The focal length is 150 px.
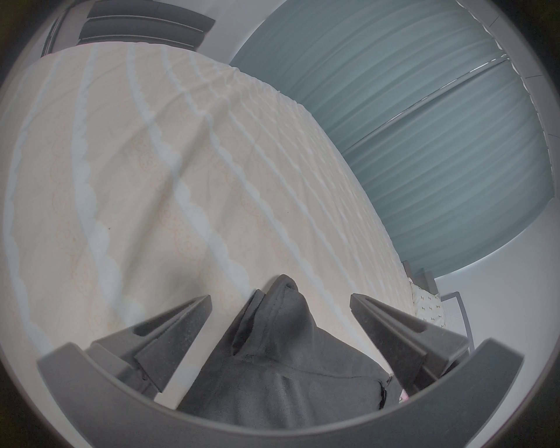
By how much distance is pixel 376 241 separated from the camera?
21.82 inches

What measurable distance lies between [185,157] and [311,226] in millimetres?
186

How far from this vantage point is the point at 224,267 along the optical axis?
113 mm

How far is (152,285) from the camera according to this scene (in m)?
0.072

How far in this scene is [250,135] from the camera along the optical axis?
22.6 centimetres

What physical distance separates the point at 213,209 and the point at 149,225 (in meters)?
0.054

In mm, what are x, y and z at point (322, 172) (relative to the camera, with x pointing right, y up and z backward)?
(116, 140, -393)

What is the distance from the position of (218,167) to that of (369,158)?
4.418 ft

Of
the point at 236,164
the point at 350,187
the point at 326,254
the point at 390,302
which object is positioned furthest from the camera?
the point at 350,187

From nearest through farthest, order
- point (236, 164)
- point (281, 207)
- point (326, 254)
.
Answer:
point (236, 164)
point (281, 207)
point (326, 254)

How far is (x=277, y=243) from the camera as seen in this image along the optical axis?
16.4 centimetres

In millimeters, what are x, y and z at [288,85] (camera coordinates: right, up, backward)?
(89, 1315, -1127)

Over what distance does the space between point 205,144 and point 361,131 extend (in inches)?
53.17

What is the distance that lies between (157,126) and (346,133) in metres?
1.386

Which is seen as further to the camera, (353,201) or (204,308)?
(353,201)

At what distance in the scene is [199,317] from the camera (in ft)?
0.247

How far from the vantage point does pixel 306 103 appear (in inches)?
44.96

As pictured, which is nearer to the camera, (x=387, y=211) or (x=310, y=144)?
(x=310, y=144)

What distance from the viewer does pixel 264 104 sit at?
13.90 inches

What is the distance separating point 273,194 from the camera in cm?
19.6

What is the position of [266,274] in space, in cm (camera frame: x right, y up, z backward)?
(-1.3, -4.7, -13.7)

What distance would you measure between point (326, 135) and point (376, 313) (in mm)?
1047
